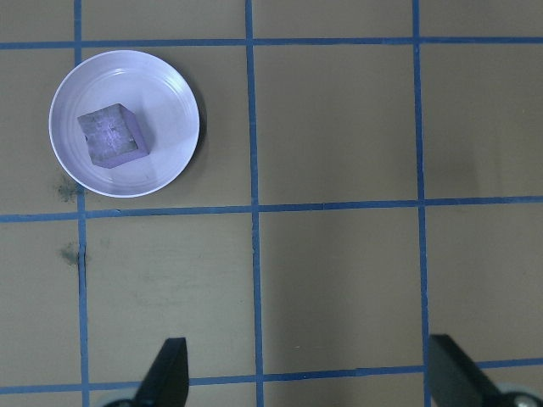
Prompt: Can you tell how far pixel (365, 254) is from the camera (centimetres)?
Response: approximately 56.1 cm

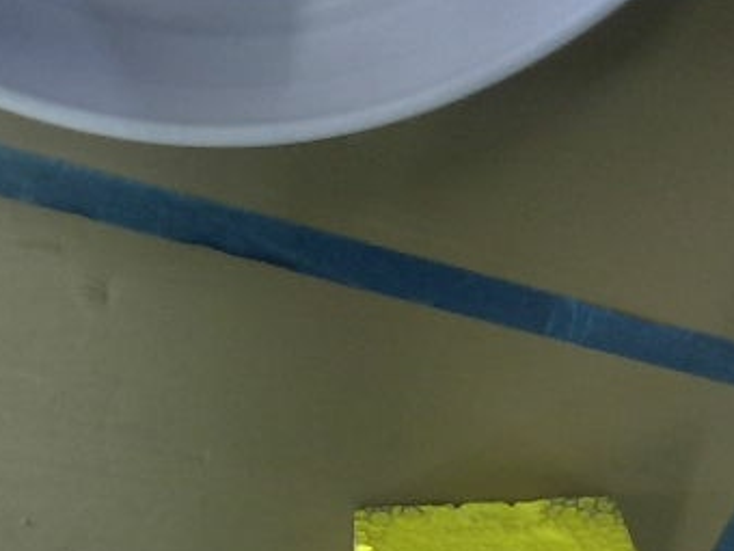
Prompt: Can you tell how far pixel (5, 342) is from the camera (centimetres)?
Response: approximately 20.2 cm

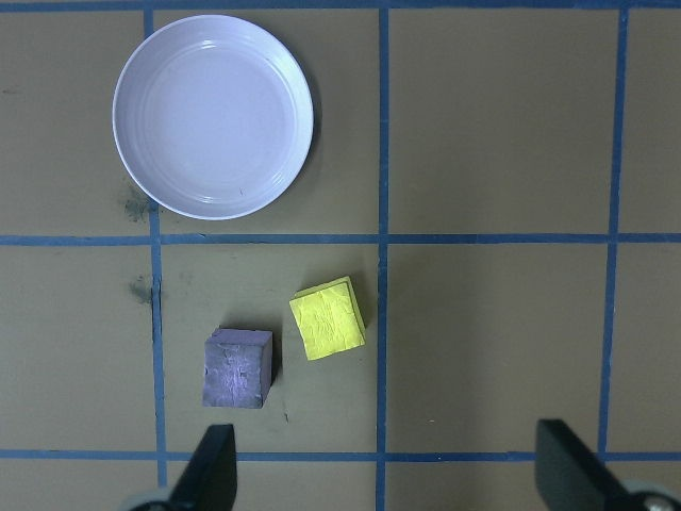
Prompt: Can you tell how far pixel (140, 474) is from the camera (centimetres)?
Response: approximately 54.1 cm

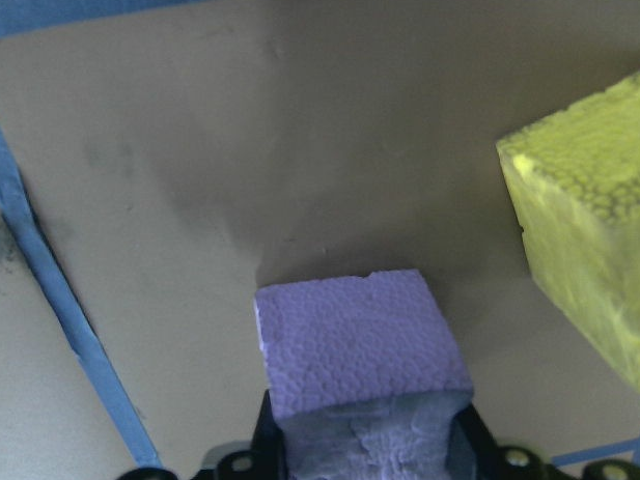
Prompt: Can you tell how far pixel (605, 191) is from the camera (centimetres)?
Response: approximately 11.0 cm

